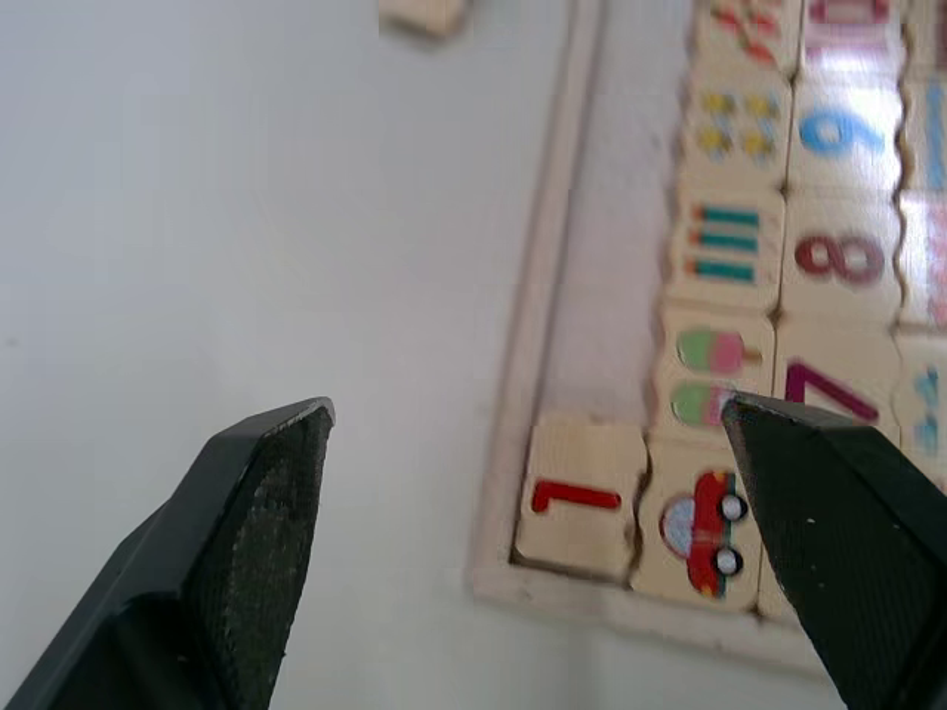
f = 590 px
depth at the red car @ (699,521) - 13.4 cm.
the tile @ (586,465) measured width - 2.5 cm.
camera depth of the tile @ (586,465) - 14.1 cm.
